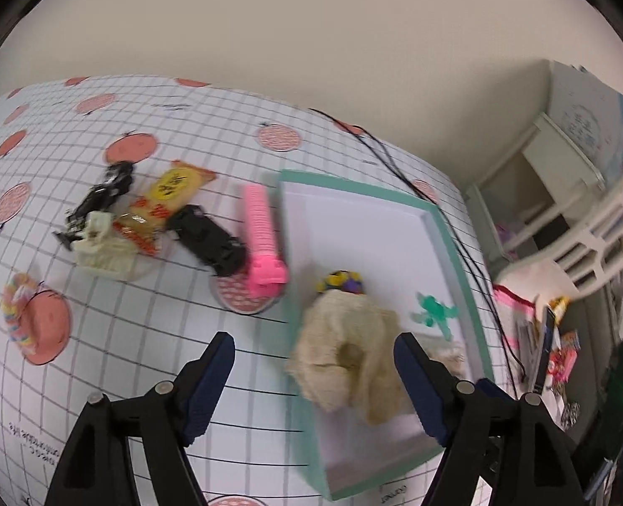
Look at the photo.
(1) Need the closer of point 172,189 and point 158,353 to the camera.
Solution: point 158,353
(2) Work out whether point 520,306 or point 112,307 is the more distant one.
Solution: point 520,306
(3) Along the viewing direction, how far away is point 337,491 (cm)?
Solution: 13.1
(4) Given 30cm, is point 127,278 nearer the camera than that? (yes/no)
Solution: yes
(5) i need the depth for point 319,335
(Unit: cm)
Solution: 16.1
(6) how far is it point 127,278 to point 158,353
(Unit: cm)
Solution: 6.7
